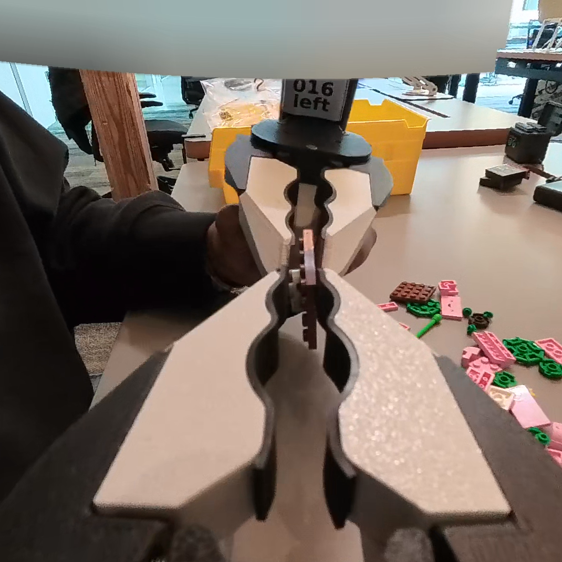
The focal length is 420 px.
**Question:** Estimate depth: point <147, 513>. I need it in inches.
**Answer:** 2.5 inches.

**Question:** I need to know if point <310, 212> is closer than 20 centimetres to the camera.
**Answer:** no

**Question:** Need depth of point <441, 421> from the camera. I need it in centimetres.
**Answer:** Estimated at 7.5 centimetres.

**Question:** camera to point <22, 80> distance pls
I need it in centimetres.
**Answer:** Close to 433.5 centimetres.

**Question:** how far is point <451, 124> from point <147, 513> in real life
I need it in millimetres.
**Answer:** That's roughly 1000 millimetres.

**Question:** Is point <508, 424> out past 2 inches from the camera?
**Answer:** yes

